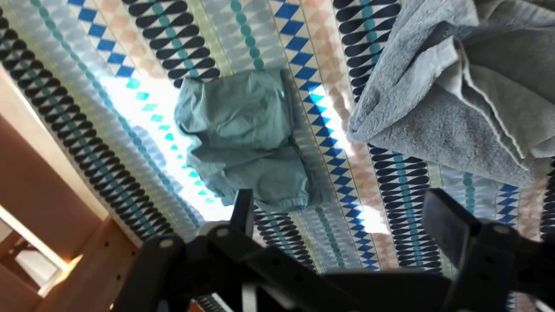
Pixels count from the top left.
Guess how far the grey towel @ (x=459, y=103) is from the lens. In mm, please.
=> Looks like 489 mm.
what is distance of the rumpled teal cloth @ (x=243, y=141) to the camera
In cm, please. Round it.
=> Looks like 59 cm.
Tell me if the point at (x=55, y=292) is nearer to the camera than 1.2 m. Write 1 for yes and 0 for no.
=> 1
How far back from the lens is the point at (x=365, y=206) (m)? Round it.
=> 0.69 m or so.
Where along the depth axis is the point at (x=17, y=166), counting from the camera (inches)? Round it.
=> I'd estimate 25 in.
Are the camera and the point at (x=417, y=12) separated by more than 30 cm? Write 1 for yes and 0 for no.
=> 1
